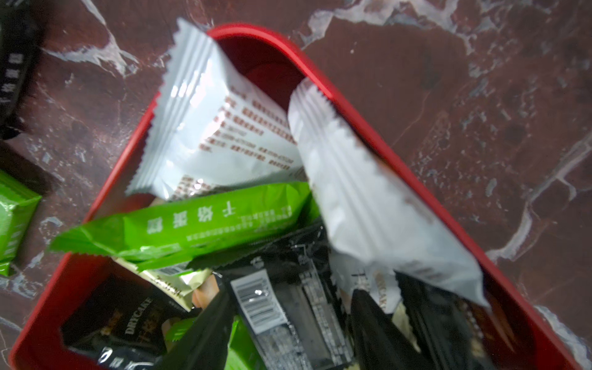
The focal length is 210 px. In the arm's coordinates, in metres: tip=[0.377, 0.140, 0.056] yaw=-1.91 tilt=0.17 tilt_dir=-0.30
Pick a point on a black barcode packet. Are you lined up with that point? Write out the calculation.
Black barcode packet: at (265, 304)
Where the gripper would land: (292, 300)
Error right in the image ≈ -0.010 m
Error up in the image ≈ 0.011 m
Image right, in the arm's axes = (cos(yaw), sin(yaw)) = (cos(-1.91), sin(-1.91)) = (-0.333, -0.943)
Image up, in the arm's axes = (-sin(yaw), cos(yaw)) = (0.943, -0.333)
Move = error right × image right + error up × image up = -0.010 × (-0.333, -0.943) + 0.011 × (0.943, -0.333) = (0.014, 0.006) m
New position = tip + move = (0.377, 0.140) + (0.014, 0.006) = (0.391, 0.146) m
Length of the move = √(0.014² + 0.006²) = 0.015 m
Lined up (within 0.02 m)? 0.015 < 0.02, so yes
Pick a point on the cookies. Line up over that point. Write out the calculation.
Cookies: at (221, 221)
Where the gripper would land: (292, 300)
Error right in the image ≈ -0.025 m
Error up in the image ≈ 0.043 m
Image right, in the arm's axes = (cos(yaw), sin(yaw)) = (cos(-1.91), sin(-1.91)) = (-0.333, -0.943)
Image up, in the arm's axes = (-sin(yaw), cos(yaw)) = (0.943, -0.333)
Move = error right × image right + error up × image up = -0.025 × (-0.333, -0.943) + 0.043 × (0.943, -0.333) = (0.049, 0.009) m
New position = tip + move = (0.377, 0.140) + (0.049, 0.009) = (0.426, 0.149) m
Length of the move = √(0.049² + 0.009²) = 0.050 m
Lined up before the move (within 0.02 m)? 0.050 ≥ 0.02, so no
